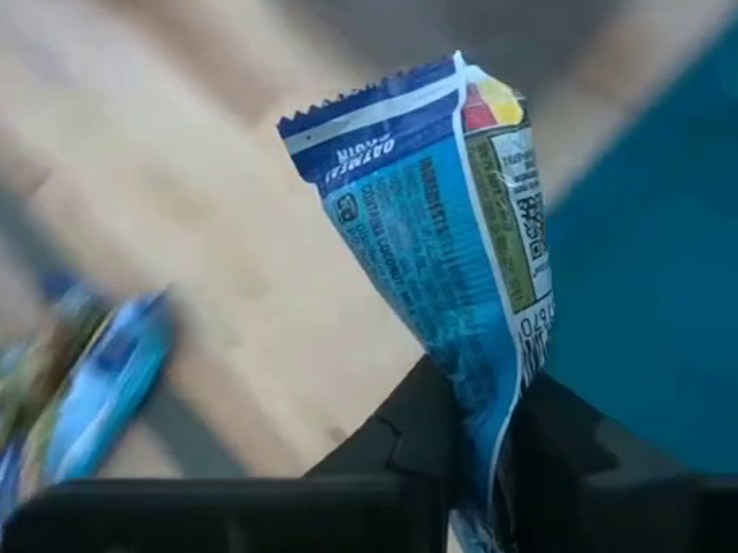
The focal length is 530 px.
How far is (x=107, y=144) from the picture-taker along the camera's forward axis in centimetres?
31.8

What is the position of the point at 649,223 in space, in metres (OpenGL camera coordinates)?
(0.121, 0.023, -0.216)

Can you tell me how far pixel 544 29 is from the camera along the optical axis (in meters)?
0.25

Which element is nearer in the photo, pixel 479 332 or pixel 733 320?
pixel 479 332

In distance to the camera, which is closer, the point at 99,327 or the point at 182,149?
the point at 99,327

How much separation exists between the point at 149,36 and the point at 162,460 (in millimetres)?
242

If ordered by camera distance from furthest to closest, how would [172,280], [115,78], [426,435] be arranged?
[115,78] > [172,280] > [426,435]

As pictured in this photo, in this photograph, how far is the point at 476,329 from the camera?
0.08 m

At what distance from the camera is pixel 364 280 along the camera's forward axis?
255 millimetres

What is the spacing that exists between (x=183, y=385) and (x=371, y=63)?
191 mm

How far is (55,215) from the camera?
0.32 meters

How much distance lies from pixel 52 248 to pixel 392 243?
298 millimetres

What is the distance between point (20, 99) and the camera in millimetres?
346

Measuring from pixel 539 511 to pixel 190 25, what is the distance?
1.091 ft

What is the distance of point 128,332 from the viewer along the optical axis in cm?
26.0

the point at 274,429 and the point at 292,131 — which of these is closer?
the point at 292,131

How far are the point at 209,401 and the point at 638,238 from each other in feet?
0.70

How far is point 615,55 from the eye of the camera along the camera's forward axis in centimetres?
23.9

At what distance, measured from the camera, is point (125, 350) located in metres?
0.26

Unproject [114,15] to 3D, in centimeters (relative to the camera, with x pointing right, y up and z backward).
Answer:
(-15.5, 16.0, -33.7)

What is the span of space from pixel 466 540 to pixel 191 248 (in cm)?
23.9

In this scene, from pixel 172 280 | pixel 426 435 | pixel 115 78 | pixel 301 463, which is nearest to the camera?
pixel 426 435

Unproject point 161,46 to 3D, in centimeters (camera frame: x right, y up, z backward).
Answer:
(-12.2, 13.6, -32.2)
